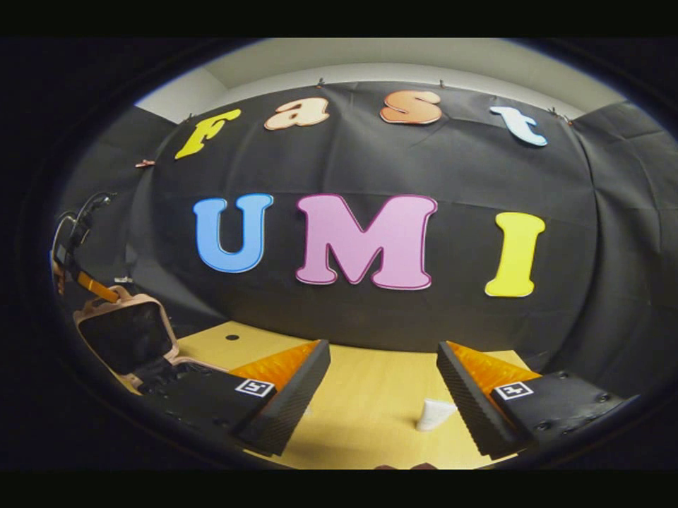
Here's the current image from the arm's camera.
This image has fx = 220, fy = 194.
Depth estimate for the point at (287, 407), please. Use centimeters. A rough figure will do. approximately 6 centimeters
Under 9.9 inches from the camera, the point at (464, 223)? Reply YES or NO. NO
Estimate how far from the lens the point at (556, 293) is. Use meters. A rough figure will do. approximately 0.40 meters
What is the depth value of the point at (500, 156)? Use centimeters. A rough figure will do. approximately 41 centimeters
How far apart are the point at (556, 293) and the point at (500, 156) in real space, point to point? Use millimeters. approximately 552 millimeters
